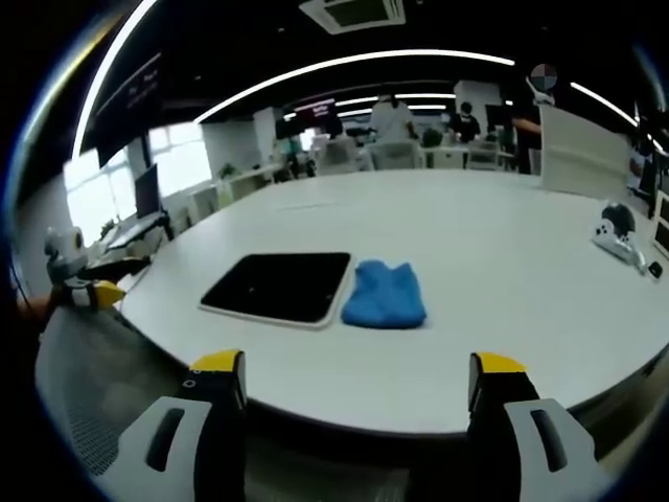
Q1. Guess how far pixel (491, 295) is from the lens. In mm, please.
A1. approx. 230 mm

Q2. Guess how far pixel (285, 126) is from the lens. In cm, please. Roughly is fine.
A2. approx. 360 cm

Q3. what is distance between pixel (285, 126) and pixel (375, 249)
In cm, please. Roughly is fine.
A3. approx. 423 cm

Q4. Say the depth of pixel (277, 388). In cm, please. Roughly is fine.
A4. approx. 17 cm

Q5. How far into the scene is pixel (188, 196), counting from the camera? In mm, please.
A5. approx. 4044 mm

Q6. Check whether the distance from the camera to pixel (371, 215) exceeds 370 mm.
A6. yes

